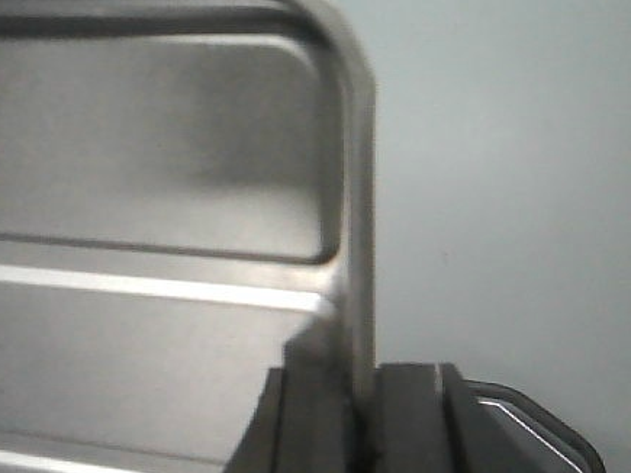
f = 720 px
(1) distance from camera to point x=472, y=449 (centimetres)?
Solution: 9.1
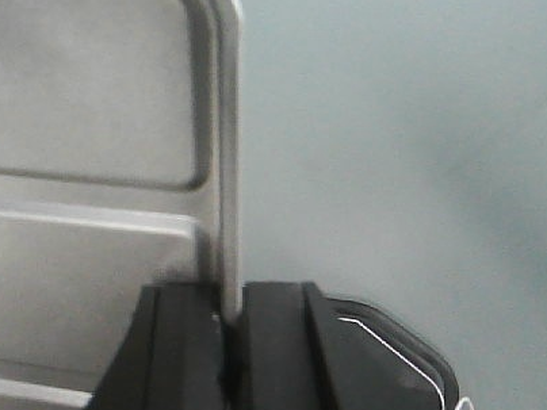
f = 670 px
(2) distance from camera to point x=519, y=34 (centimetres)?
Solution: 87.8
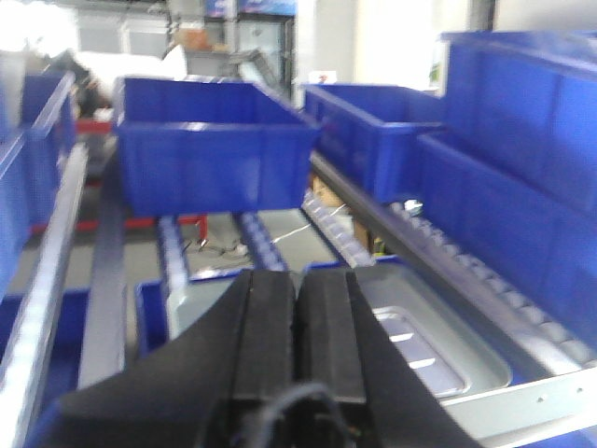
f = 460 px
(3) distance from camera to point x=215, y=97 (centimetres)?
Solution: 115.5
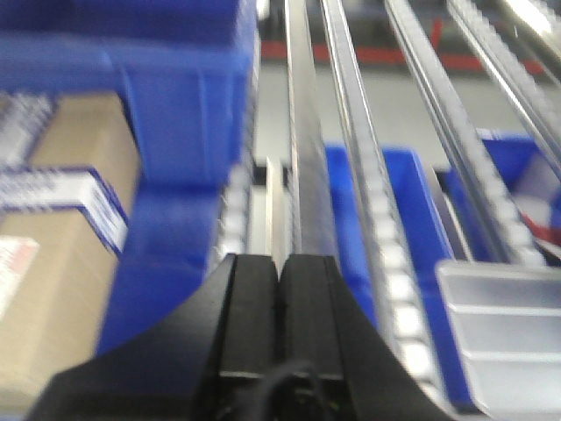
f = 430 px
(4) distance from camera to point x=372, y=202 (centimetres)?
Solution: 48.4
